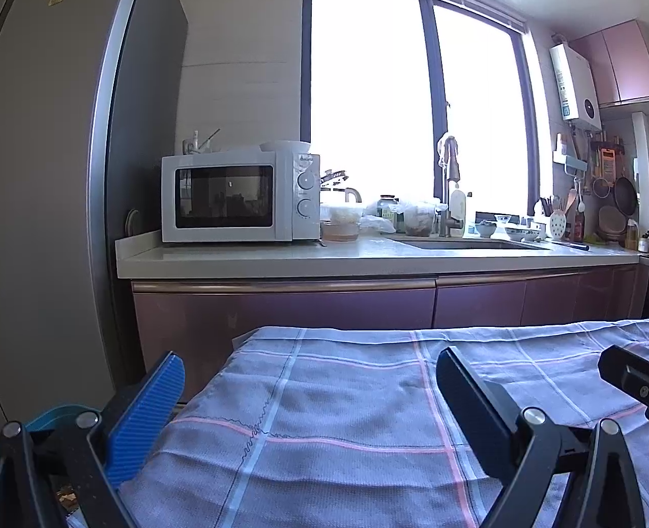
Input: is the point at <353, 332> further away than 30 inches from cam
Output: no
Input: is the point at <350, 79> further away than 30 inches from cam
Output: yes
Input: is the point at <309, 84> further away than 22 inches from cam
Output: yes
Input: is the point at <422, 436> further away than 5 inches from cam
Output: yes
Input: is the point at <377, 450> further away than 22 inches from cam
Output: no
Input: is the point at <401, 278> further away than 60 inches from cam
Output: no
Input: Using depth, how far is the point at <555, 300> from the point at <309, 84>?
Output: The actual distance between the point at <555, 300> and the point at <309, 84> is close to 51.1 inches.
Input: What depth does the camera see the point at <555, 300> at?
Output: The picture puts the point at <555, 300> at a depth of 33.8 inches.
